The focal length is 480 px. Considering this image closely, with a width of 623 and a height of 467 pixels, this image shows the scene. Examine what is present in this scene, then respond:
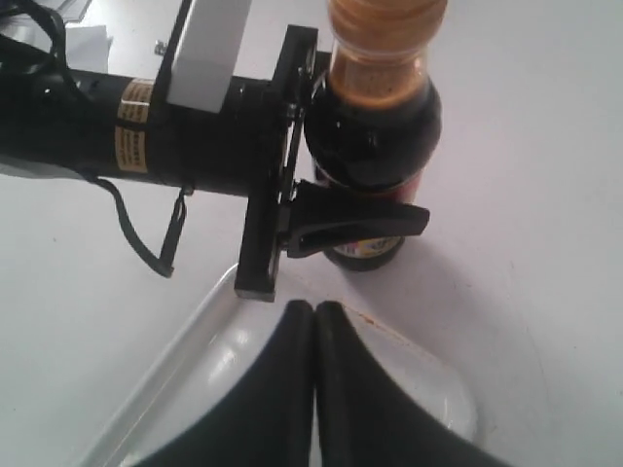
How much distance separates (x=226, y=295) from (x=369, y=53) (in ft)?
0.762

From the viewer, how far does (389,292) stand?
350 mm

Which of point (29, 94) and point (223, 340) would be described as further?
point (223, 340)

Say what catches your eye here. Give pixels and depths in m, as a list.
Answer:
- bottle (375, 146): 0.208 m
- tray (196, 361): 0.334 m
- cap (384, 19): 0.155 m

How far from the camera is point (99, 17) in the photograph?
1.972ft

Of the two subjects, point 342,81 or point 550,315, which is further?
point 550,315

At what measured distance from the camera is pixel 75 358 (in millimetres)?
355

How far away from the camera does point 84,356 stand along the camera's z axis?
355 millimetres

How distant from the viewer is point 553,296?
33.8 cm

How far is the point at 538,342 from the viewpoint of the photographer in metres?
0.324

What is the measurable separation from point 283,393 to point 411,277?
0.289m

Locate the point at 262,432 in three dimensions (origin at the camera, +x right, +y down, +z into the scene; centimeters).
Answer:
(-0.6, 3.0, 6.5)

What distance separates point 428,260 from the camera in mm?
360

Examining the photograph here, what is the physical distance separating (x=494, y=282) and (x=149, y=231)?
0.277 m

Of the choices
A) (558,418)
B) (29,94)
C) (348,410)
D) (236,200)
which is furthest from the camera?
(236,200)

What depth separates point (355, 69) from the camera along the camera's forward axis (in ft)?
0.600

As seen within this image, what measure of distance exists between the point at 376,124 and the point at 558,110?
290mm

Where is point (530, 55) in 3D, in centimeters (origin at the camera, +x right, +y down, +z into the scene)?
(20.5, -14.7, 45.2)
